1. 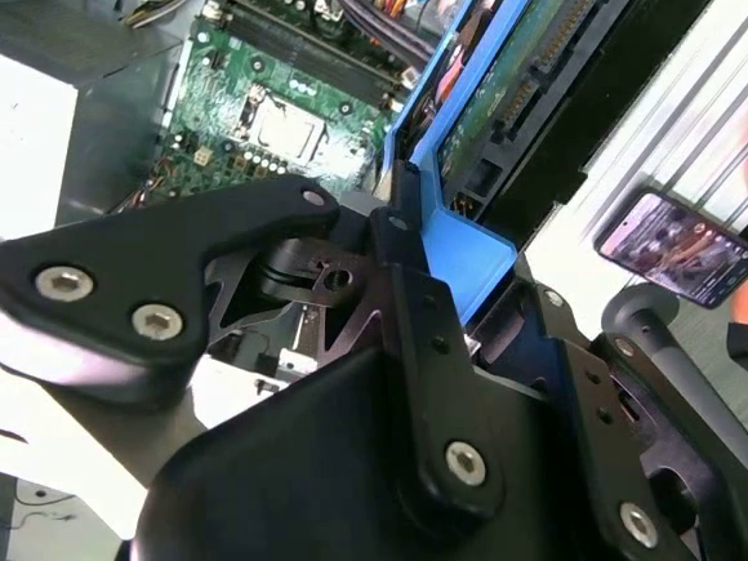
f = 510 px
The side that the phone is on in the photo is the right.
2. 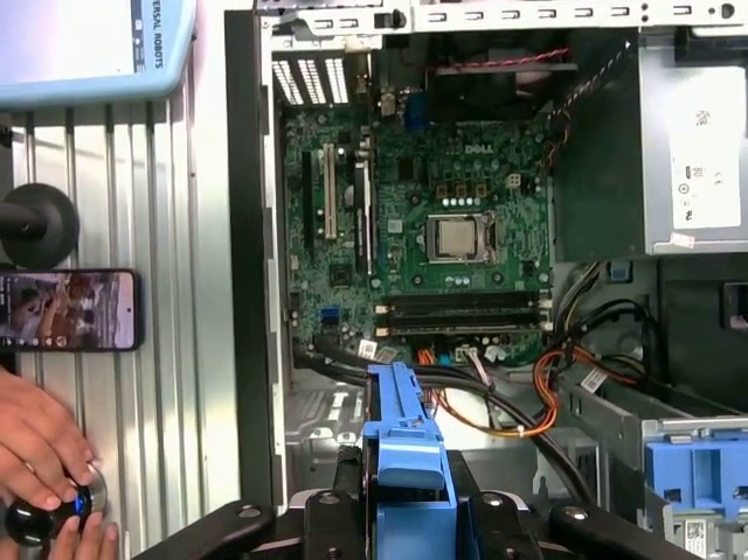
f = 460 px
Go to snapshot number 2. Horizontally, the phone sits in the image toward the left.
